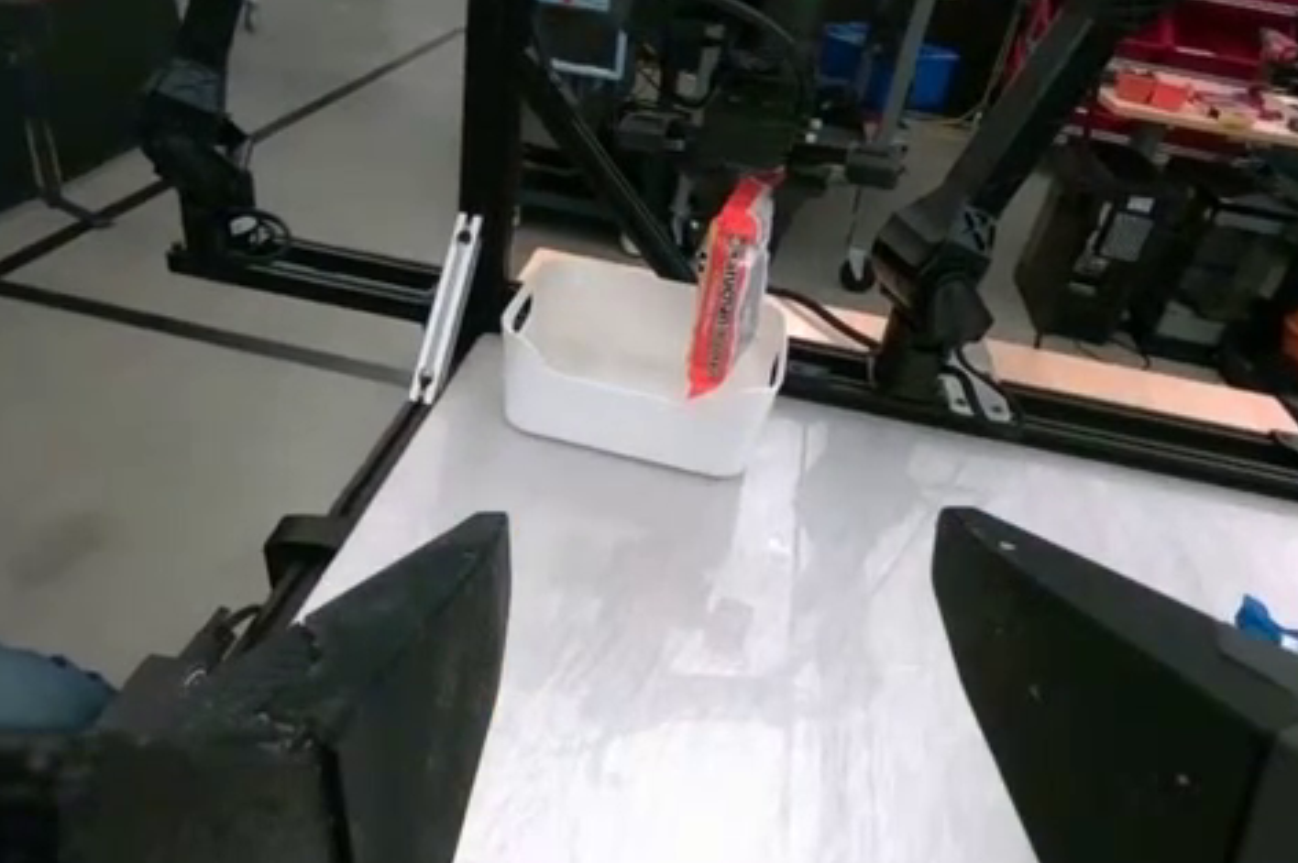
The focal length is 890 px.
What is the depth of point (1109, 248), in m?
2.729
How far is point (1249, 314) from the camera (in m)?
2.807
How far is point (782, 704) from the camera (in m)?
0.474
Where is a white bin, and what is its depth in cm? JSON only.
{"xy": [595, 320], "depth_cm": 69.5}
